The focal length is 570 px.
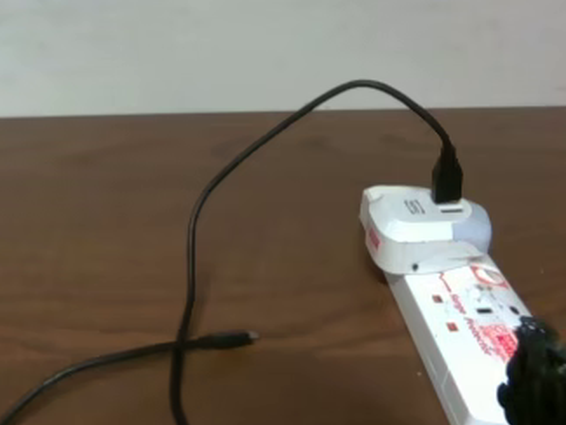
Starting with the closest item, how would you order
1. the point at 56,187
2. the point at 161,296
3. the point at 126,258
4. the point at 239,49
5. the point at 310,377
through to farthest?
the point at 310,377, the point at 161,296, the point at 126,258, the point at 56,187, the point at 239,49

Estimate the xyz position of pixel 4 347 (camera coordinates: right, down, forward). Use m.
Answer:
(-0.160, 0.078, 0.308)

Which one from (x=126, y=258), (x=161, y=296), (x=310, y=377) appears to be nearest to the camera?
(x=310, y=377)

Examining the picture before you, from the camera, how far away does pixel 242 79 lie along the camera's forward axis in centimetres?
58.8

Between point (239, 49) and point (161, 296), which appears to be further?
point (239, 49)

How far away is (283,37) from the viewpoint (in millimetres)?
570

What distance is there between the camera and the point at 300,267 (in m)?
0.387

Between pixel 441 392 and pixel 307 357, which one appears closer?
pixel 441 392

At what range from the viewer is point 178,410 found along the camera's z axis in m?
0.283

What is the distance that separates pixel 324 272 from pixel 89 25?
354mm

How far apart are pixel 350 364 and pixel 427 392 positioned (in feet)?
0.132

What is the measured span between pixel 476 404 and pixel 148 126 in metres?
0.403

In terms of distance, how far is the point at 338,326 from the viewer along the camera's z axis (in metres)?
0.342

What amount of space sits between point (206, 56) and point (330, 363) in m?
0.366

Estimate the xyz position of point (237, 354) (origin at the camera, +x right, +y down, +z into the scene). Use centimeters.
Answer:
(-2.6, 7.9, 31.9)

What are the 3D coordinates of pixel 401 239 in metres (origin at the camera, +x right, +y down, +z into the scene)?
(0.067, 0.015, 0.339)

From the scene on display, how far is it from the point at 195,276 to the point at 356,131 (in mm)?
265

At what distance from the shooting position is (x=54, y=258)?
1.238ft

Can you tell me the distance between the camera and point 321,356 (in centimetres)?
32.2

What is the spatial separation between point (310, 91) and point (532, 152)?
217 mm

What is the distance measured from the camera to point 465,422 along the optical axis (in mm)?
274

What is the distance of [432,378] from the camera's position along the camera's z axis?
1.016 ft

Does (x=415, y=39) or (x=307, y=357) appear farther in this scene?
(x=415, y=39)
